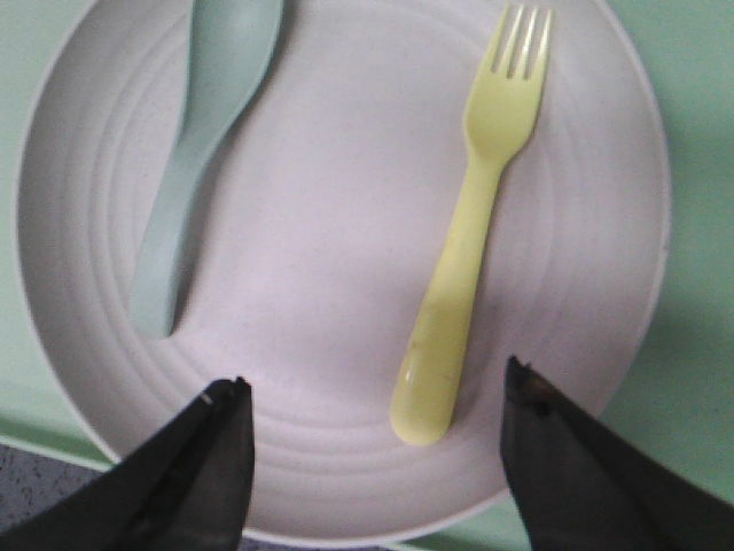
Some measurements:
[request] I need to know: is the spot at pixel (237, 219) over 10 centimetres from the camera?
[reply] yes
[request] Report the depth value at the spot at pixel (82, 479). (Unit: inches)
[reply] The depth of the spot at pixel (82, 479) is 9.1 inches.
